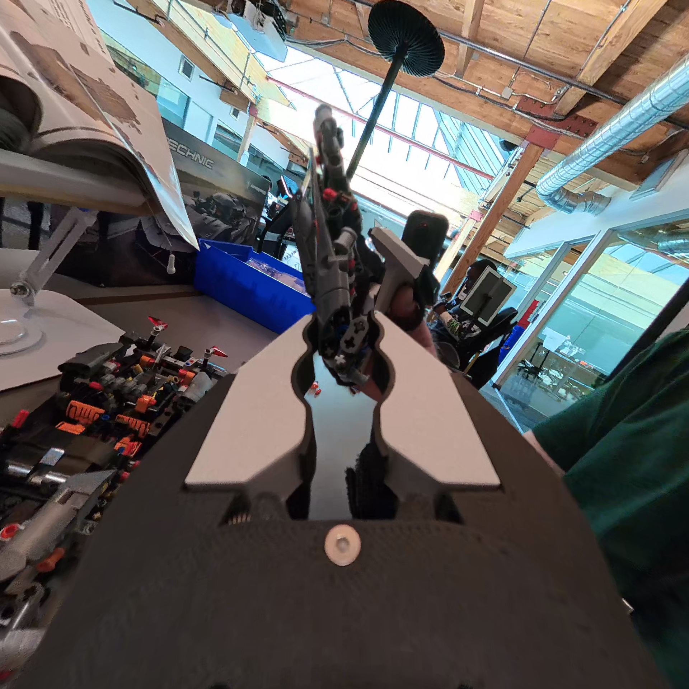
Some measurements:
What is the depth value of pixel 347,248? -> 12.3 centimeters.
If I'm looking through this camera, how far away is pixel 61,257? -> Estimated at 31.5 centimeters.
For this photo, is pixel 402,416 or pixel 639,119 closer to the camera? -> Pixel 402,416.
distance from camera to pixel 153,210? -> Looks like 34.1 centimeters.
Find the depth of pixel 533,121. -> Roughly 332.7 centimeters from the viewpoint.
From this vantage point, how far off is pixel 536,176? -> Roughly 436.9 centimeters.
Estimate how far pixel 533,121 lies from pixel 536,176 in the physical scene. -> Best guess: 127.4 centimeters.
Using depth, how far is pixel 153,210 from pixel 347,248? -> Roughly 33.6 centimeters in a straight line.
